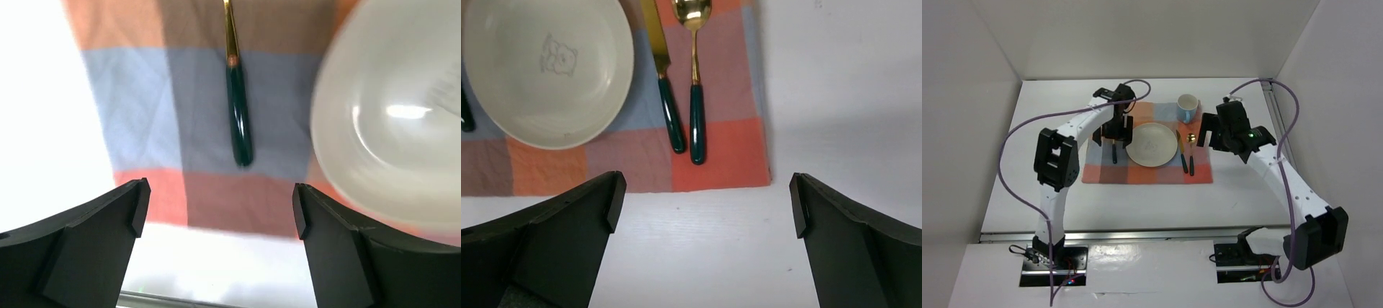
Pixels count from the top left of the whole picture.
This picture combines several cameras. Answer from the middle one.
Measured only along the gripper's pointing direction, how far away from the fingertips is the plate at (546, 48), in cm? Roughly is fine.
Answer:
21 centimeters ahead.
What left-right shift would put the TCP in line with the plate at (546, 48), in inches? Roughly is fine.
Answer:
From here, 7 inches left.
